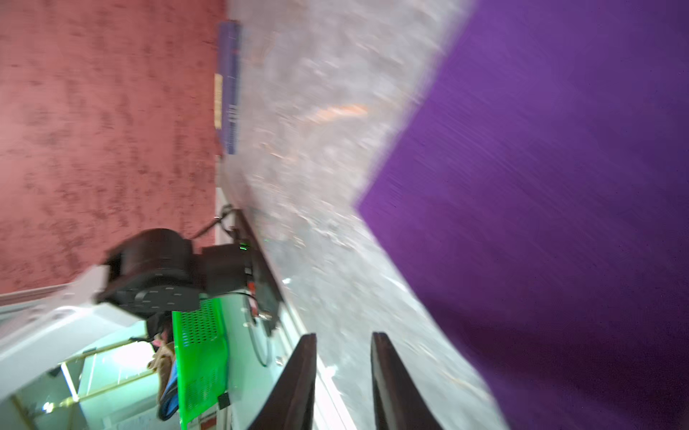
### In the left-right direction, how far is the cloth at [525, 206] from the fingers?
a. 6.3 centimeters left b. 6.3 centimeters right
b.

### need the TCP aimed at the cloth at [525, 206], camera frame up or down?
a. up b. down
a.

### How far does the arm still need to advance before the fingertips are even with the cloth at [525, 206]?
1.3 centimeters

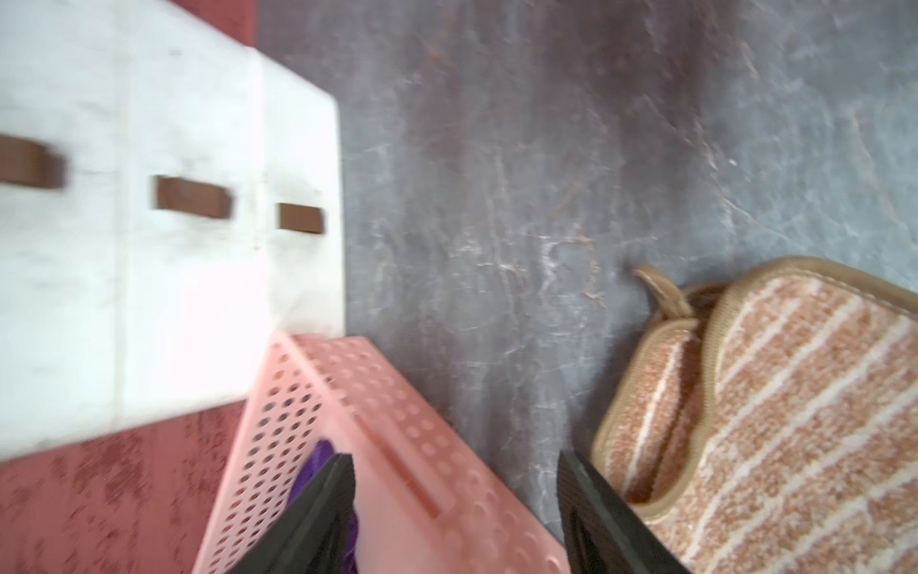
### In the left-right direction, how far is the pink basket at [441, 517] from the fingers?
0.7 centimeters left

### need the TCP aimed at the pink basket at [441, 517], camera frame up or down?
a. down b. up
a.

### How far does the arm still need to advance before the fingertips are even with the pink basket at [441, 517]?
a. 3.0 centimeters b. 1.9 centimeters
a.

